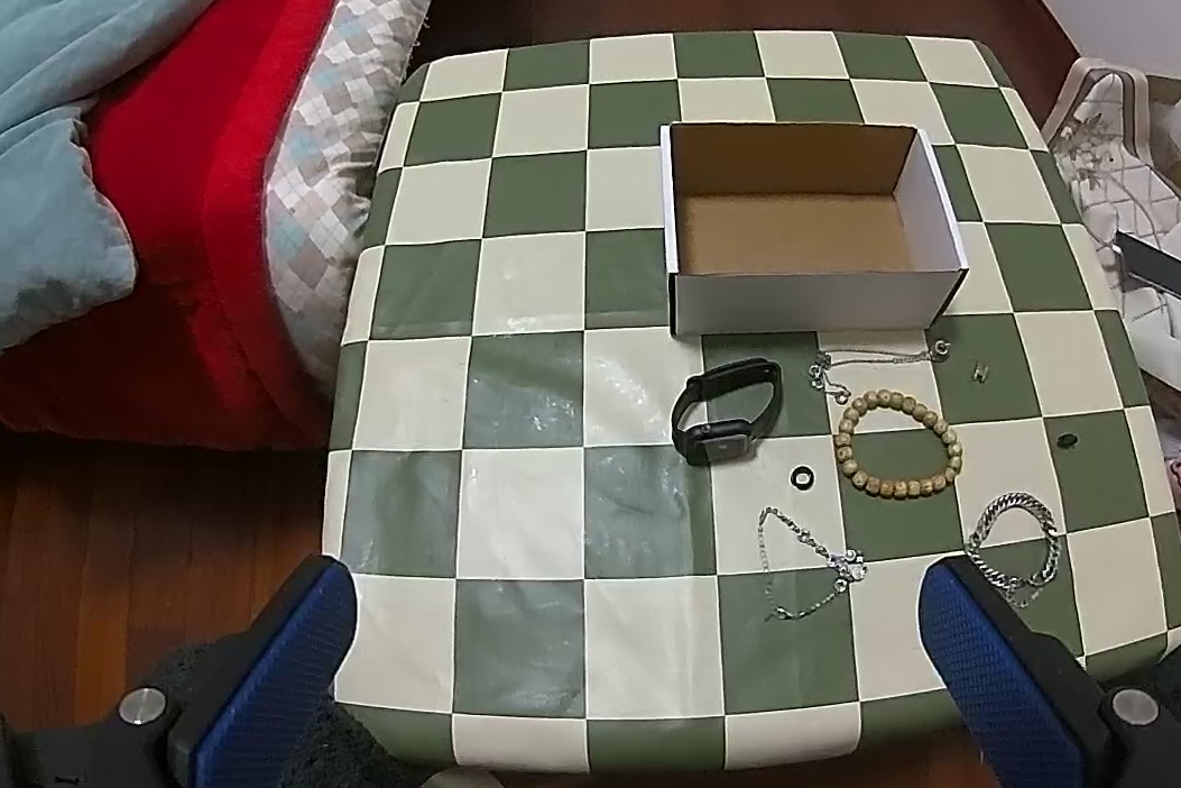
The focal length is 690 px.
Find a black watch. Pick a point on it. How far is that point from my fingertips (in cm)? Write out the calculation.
Where the fingertips would meet: pixel (633, 538), depth: about 13.1 cm
Black watch: pixel (725, 440), depth: about 37.9 cm
Ahead = object depth - fingertip depth = 37.9 - 13.1 = 24.8 cm
Right of the fingertips: about 5.0 cm
Down from the fingertips: about 1.1 cm
Total distance = sqrt(ahead^2 + right^2 + down^2) = sqrt(24.8^2 + 5.0^2 + 1.1^2) = 25.3 cm
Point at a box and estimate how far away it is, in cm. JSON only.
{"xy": [793, 227], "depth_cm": 47.1}
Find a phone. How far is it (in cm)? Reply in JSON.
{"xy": [1147, 263], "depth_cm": 71.4}
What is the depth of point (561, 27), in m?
1.26
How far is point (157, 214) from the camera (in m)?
0.46
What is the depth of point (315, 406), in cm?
61.4
